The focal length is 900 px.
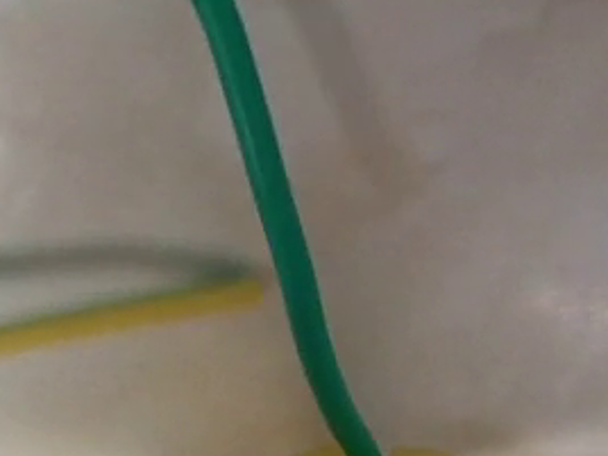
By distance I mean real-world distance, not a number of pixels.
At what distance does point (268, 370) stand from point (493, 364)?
0.94 inches

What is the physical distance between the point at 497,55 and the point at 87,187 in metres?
0.038

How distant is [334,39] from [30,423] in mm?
50

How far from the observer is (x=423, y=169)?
82 millimetres

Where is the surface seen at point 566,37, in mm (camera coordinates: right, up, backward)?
(23, 17, -77)

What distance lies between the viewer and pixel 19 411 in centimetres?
9.2

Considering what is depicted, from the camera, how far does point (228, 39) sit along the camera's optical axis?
7.4cm

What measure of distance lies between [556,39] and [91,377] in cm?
5.5

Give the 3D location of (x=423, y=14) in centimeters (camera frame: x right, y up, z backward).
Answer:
(1.0, 1.8, -7.5)

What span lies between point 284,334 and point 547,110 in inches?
1.33

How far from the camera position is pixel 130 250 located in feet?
0.275

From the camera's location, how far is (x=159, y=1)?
0.072 m

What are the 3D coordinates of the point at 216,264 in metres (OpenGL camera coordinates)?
(-0.008, -0.003, -0.086)

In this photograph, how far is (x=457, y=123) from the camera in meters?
0.080

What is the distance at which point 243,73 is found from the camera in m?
0.075

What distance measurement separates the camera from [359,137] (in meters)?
0.080

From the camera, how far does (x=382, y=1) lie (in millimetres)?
74
